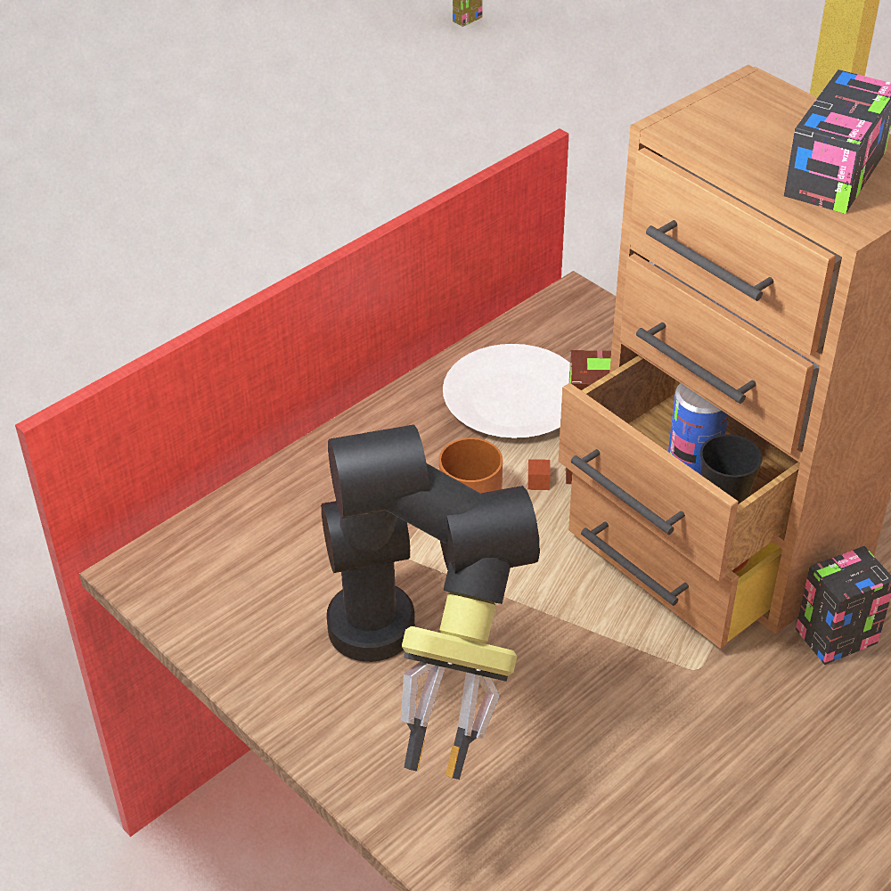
Question: I want to know how far the box at 839,142 is from the camera. A rough figure will do. Spell it out.
Answer: five feet

Question: Checking: how far is the plate at 508,389 from my camera right now? A rough figure will do. Spell it out.
Answer: eight feet

Question: Given the cup at 731,464 and the spot at 518,109, return the one farther from the camera.
Answer: the spot at 518,109

